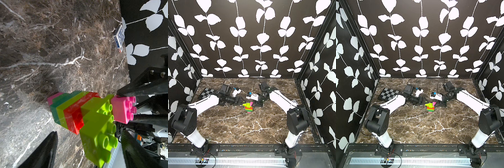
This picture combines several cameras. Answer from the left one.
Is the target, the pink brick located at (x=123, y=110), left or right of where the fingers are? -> right
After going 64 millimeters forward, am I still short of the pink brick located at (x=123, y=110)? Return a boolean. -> False
